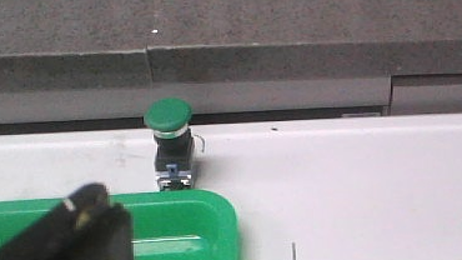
(1) What does the green cap measure across?
[a] 6.4 cm
[b] 10.8 cm
[c] 3.8 cm
Solution: [c] 3.8 cm
(2) For this image, determine the depth of the green cap.
[a] 50.6 cm
[b] 78.2 cm
Solution: [a] 50.6 cm
